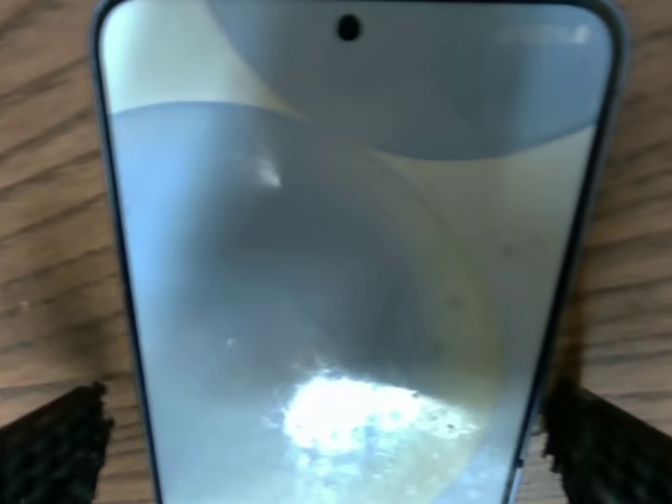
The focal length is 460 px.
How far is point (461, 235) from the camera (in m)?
0.073
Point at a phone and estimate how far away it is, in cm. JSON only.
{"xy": [353, 142], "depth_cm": 6.8}
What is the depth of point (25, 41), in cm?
7.5
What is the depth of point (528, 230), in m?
0.073
